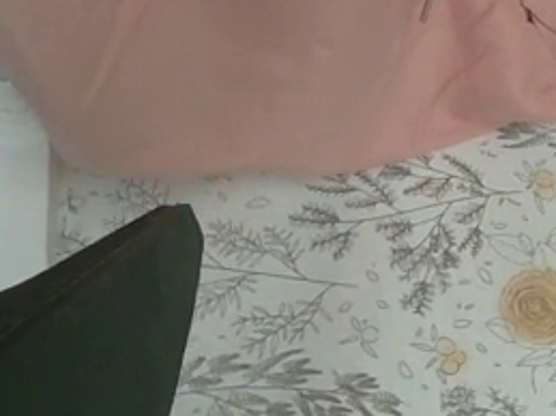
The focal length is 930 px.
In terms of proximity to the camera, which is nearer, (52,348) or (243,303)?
(52,348)

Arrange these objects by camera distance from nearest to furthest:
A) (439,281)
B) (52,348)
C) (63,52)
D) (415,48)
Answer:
(52,348) → (63,52) → (415,48) → (439,281)

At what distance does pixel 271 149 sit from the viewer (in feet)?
1.350

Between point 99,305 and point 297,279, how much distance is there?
34.9 cm

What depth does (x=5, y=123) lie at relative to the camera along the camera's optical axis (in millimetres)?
478

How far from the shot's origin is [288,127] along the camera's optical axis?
0.401 m

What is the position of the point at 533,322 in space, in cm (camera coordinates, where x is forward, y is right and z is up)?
(45.1, 12.7, -5.7)

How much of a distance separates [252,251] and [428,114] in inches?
4.41

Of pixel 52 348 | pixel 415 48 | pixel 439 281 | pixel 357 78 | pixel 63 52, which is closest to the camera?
pixel 52 348

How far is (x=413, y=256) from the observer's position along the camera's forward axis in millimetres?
467

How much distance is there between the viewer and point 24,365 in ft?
0.331

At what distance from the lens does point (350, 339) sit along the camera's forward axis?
1.484 feet

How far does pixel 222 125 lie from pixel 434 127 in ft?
0.453

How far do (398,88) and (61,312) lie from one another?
354 millimetres

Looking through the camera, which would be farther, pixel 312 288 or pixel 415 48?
pixel 312 288

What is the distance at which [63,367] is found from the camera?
0.109 metres

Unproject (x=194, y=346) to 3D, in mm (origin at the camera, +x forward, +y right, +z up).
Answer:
(455, -36, -63)

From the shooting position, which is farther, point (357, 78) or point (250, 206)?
point (250, 206)

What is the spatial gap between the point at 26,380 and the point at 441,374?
1.186 ft

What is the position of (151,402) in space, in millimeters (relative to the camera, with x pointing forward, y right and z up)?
(138, -16, -27)

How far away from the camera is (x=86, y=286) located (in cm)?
11.7

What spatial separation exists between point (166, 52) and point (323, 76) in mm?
65

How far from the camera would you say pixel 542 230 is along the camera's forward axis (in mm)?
470
